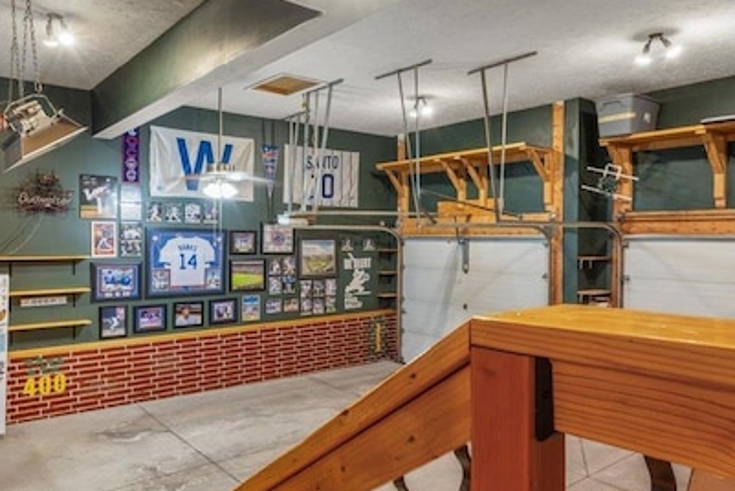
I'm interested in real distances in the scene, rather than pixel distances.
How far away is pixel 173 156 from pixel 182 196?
432 mm

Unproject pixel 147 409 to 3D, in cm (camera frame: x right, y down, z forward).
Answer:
(-222, 166, 572)

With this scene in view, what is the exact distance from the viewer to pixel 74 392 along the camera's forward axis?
552 centimetres

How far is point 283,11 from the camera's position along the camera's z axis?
117 inches

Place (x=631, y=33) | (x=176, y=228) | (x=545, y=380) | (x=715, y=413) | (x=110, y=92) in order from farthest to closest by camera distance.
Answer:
(x=176, y=228)
(x=110, y=92)
(x=631, y=33)
(x=545, y=380)
(x=715, y=413)

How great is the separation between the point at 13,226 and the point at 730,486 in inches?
230

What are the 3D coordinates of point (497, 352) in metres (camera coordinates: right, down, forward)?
(0.14, 0.12, 0.64)

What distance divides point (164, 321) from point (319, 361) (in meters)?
2.15

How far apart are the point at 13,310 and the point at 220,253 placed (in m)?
2.13

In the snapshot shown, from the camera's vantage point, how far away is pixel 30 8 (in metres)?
3.70

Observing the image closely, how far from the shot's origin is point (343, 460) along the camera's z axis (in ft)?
2.86

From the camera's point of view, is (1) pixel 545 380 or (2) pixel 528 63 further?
(2) pixel 528 63

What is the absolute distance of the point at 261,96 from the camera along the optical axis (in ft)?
19.4

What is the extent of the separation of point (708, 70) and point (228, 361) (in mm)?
5477

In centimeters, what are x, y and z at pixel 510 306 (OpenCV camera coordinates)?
(158, 69, 646)

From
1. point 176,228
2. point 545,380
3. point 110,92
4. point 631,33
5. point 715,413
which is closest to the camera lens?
point 715,413

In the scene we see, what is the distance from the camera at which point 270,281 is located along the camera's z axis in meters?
6.99

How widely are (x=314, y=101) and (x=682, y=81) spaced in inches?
137

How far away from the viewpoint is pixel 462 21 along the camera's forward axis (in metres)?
3.87

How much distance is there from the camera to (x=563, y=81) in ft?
17.3

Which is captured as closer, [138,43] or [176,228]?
[138,43]

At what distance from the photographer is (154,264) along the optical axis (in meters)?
6.08
